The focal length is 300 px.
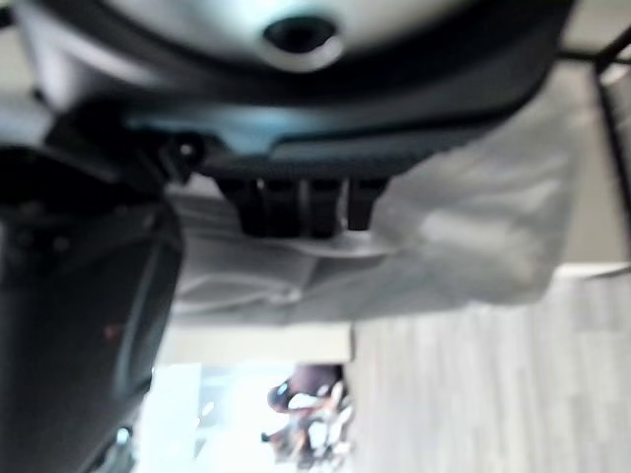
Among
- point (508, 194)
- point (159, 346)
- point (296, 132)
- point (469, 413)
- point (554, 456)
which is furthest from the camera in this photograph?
point (469, 413)

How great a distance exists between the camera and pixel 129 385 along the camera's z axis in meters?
0.078

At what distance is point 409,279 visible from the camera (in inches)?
5.30

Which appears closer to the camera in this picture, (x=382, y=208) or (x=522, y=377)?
(x=382, y=208)

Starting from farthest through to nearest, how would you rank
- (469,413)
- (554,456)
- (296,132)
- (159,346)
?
1. (469,413)
2. (554,456)
3. (159,346)
4. (296,132)

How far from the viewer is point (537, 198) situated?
0.163 m

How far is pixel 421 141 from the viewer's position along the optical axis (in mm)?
61

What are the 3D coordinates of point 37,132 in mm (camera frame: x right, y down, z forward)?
(-58, -24, 62)

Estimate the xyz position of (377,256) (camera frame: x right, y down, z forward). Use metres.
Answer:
(0.028, 0.005, 0.135)

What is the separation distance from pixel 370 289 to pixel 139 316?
0.088 metres

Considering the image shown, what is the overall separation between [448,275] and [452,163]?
2.35 inches

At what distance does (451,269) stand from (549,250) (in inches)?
2.29

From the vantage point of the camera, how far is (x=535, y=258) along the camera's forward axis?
0.153 m

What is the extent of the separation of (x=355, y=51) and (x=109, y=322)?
0.238 feet

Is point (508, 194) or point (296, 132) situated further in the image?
point (508, 194)

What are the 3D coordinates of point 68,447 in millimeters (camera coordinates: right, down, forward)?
(-51, 42, 61)

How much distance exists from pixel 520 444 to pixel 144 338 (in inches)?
48.51

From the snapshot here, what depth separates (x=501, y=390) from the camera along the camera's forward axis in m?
0.978

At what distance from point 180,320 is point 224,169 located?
2.79 inches

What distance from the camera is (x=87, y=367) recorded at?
0.213ft

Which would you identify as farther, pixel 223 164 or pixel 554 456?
pixel 554 456

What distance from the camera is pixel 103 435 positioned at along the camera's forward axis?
0.072 meters

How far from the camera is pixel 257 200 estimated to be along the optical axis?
103 millimetres
